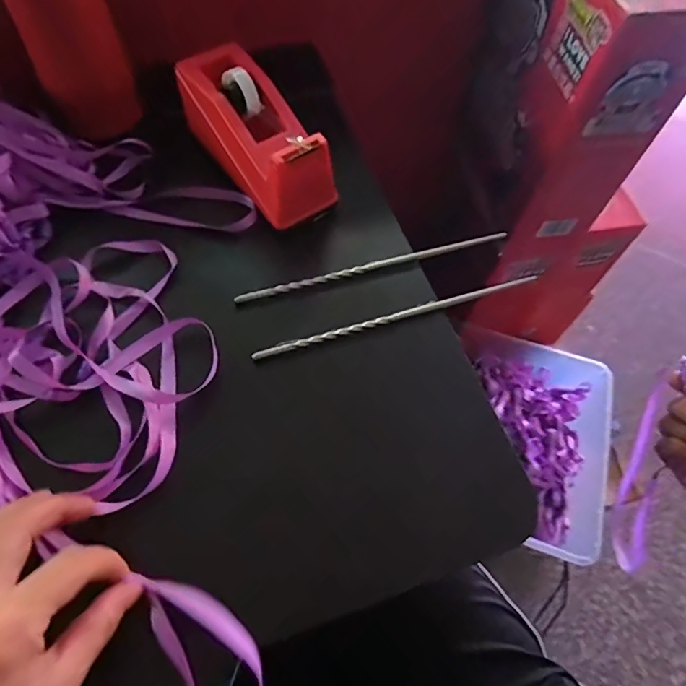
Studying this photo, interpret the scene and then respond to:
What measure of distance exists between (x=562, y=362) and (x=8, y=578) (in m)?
0.745

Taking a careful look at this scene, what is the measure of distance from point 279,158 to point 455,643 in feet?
1.319

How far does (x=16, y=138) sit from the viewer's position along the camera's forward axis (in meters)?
0.388

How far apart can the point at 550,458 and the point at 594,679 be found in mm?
542

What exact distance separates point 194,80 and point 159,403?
255 mm

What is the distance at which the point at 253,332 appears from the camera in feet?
1.206

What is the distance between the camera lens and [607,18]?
0.397 m

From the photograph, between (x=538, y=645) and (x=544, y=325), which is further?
(x=544, y=325)

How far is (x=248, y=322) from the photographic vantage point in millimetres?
371

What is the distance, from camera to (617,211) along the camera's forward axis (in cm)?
67.5

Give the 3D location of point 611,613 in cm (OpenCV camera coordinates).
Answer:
(52.8, 53.1, 98.7)

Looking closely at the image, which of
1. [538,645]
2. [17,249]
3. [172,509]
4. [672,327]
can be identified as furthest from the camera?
[672,327]

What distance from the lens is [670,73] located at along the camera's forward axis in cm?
42.6

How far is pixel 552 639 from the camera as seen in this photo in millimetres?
960

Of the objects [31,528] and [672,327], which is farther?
[672,327]

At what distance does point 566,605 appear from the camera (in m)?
0.981

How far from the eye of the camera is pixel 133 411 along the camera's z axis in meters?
0.330

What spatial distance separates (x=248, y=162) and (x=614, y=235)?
52.3 centimetres

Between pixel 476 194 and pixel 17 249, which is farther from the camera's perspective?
pixel 476 194

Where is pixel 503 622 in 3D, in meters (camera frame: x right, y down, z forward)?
(0.144, 0.250, 0.450)

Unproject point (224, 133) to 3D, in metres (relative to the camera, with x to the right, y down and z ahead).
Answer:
(-0.093, -0.164, 0.394)

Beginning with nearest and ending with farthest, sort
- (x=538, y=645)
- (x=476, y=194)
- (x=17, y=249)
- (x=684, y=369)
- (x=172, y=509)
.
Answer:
1. (x=172, y=509)
2. (x=17, y=249)
3. (x=684, y=369)
4. (x=538, y=645)
5. (x=476, y=194)

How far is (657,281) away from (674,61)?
1.144 meters
